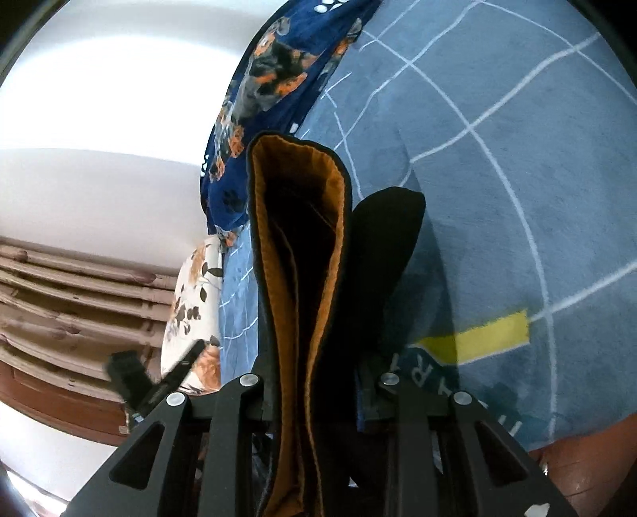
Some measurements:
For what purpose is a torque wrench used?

A torque wrench is used to tighten a fastener to a specified torque.

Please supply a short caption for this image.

Gripper grasping a lined fabric item

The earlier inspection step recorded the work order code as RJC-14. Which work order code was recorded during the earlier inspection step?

RJC-14

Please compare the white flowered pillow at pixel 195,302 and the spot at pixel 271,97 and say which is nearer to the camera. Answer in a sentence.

Pretty sure it's the spot at pixel 271,97.

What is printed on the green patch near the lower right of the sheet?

The patch is yellow and appears plain.

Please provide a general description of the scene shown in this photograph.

A black gripper holds a dark fabric item with an orange-brown lining above a blue sheet patterned with white lines. Blue and white floral fabrics lie beyond it, and gathered brown drapery is visible to the left. The camera view appears to be tilted sideways.

